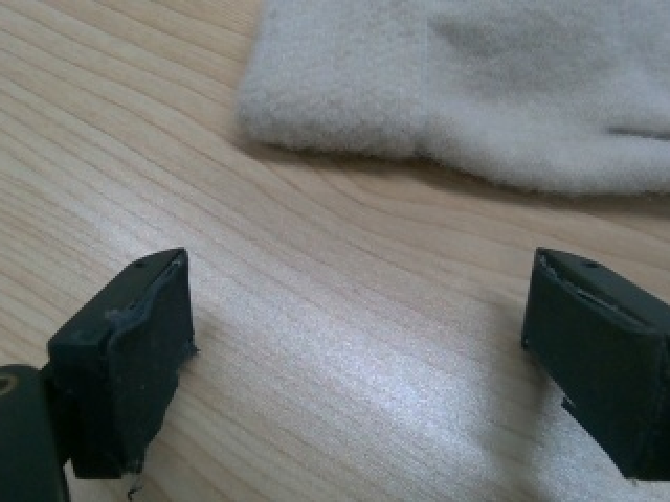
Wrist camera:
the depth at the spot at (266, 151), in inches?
approx. 5.3 inches
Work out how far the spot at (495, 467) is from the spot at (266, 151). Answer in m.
approx. 0.099 metres
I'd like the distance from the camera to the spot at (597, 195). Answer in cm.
approx. 13.3 centimetres
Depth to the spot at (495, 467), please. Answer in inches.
approx. 3.8 inches
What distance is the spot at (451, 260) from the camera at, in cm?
approx. 12.0 centimetres
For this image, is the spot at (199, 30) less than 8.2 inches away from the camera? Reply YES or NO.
YES
